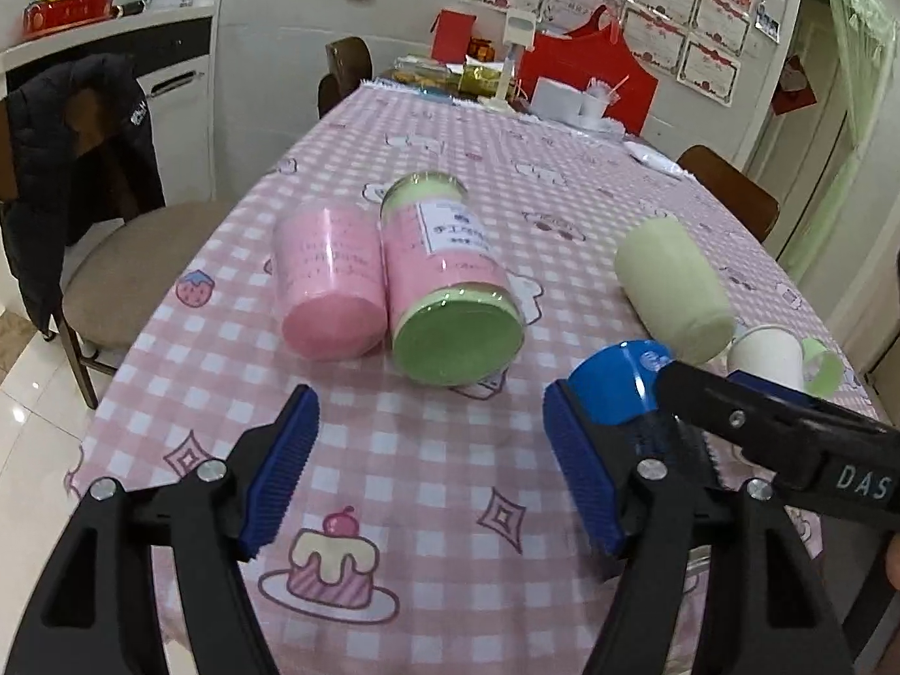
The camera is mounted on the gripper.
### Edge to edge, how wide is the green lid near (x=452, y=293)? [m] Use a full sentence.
Edge to edge, the green lid near (x=452, y=293) spans 0.063 meters.

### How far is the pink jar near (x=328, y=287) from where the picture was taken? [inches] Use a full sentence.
The range from the camera to the pink jar near (x=328, y=287) is 7.1 inches.

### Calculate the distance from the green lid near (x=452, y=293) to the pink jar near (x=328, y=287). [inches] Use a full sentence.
A string stretched from the green lid near (x=452, y=293) to the pink jar near (x=328, y=287) would measure 2.2 inches.

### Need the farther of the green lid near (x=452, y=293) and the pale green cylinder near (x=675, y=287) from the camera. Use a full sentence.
From the camera's viewpoint, the farther of the green lid near (x=452, y=293) and the pale green cylinder near (x=675, y=287) is the pale green cylinder.

